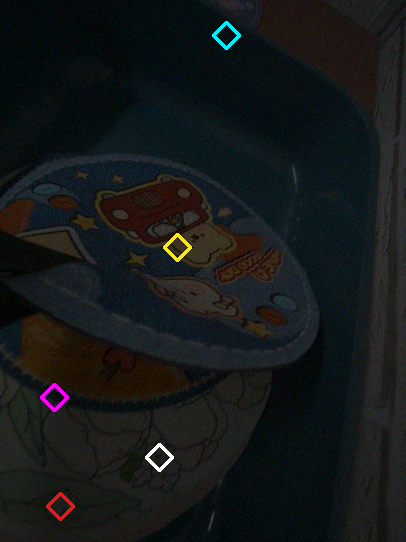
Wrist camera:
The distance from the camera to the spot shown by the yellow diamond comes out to 154 mm.
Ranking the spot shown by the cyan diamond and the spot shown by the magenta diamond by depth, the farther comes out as the spot shown by the cyan diamond.
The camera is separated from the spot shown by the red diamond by 112 mm.
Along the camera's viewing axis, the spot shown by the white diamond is 128 mm out.
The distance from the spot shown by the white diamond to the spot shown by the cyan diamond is 282 mm.
